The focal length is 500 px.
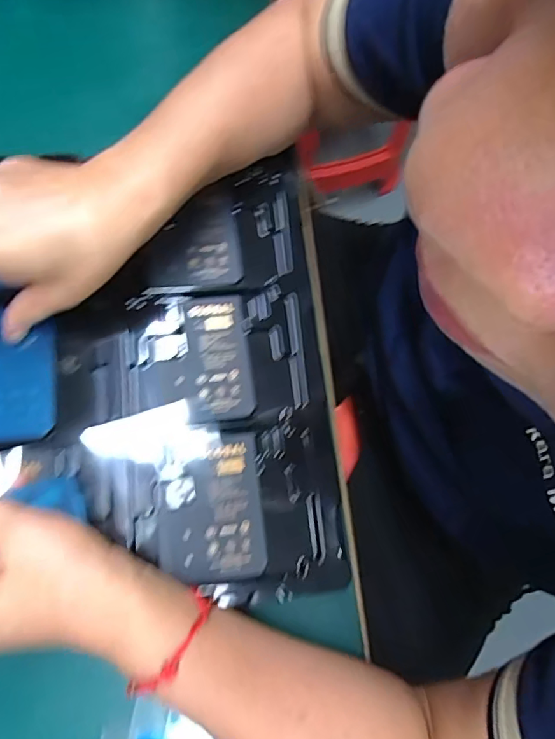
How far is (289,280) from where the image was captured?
0.37 m

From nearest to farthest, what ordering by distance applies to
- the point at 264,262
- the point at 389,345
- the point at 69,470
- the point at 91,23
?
1. the point at 69,470
2. the point at 264,262
3. the point at 389,345
4. the point at 91,23

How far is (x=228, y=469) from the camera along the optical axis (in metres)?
0.33

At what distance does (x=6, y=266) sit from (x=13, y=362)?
81 mm

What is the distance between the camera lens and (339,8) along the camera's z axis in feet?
1.04

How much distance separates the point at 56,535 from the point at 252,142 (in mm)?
279

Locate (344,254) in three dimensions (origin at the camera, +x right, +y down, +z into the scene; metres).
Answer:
(0.080, -0.136, 0.594)

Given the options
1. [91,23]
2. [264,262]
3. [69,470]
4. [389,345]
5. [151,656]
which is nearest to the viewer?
[151,656]

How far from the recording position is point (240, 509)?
326mm

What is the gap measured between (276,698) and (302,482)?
0.12 metres

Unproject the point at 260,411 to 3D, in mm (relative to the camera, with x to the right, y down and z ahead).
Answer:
(-12, 29, 346)

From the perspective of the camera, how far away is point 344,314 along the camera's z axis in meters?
0.54

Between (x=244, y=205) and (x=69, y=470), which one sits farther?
(x=244, y=205)

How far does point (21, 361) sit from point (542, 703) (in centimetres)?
35.0

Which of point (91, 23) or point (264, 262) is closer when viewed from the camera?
point (264, 262)

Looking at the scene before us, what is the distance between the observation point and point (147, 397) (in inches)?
13.38

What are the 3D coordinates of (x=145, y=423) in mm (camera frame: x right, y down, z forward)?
(-87, 36, 329)

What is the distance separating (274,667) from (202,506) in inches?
4.00

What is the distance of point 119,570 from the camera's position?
10.12 inches

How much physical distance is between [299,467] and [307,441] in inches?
0.73

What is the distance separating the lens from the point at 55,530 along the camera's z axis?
25.0 cm

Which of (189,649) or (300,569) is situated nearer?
(189,649)

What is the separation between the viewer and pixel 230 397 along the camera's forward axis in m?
0.34
